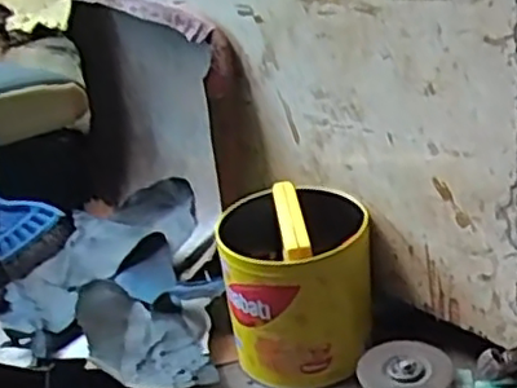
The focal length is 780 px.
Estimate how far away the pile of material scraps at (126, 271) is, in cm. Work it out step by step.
Opposite edges: (6, 288), (223, 287)
Actual size ≈ 25.0 cm
Size in pixels = sqrt((223 - 6)^2 + (288 - 287)^2) = 217 px
Distance from the camera = focal length * actual size / size in pixels = 780 * 25.0 / 217 = 89.9 cm
